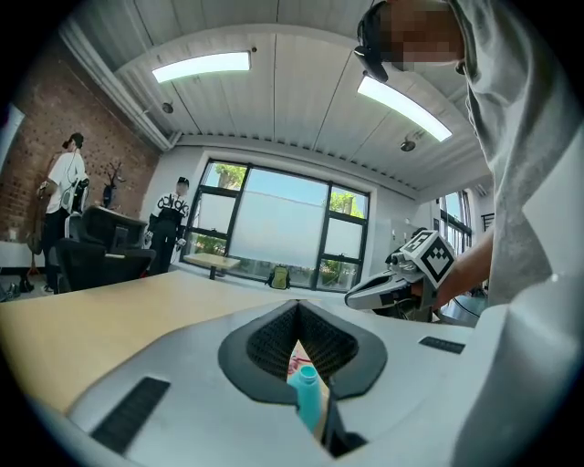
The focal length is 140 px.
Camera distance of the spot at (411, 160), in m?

Roughly 1.83 m

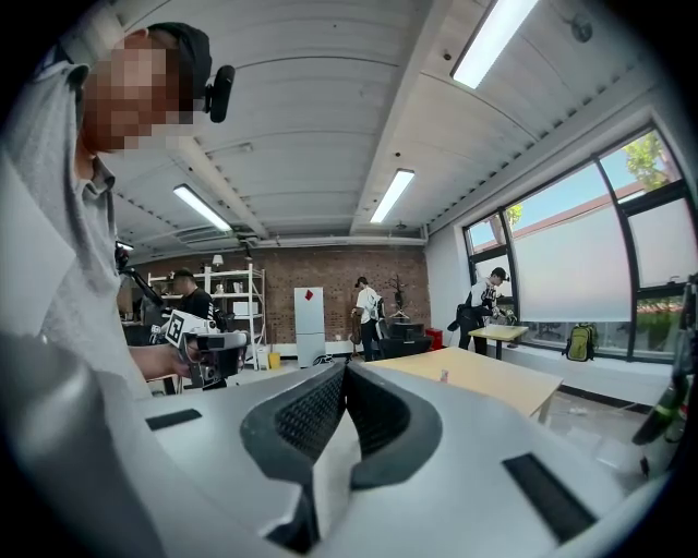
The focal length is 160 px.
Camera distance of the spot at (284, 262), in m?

Roughly 3.55 m

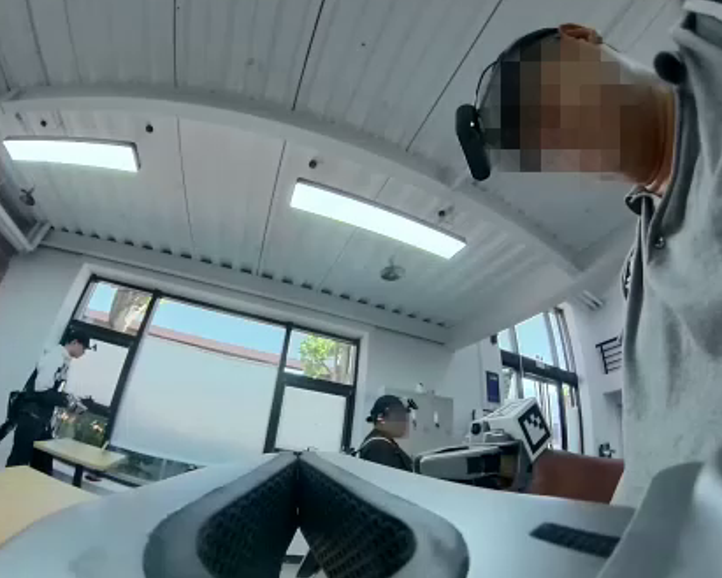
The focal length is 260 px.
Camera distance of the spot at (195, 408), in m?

Roughly 2.25 m

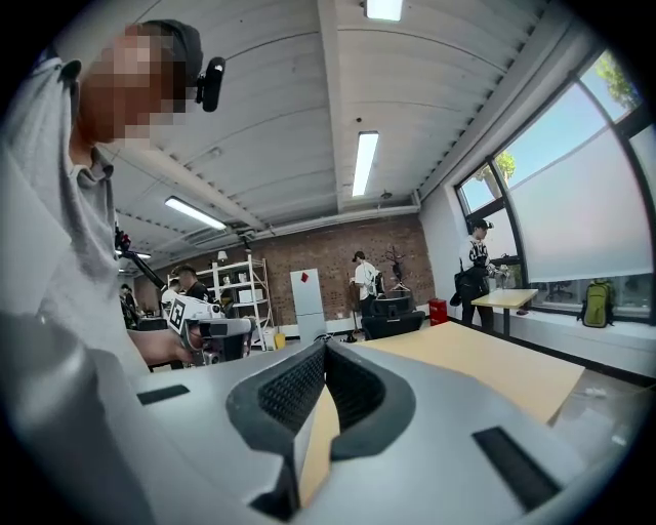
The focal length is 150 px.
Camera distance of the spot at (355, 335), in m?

Roughly 2.99 m

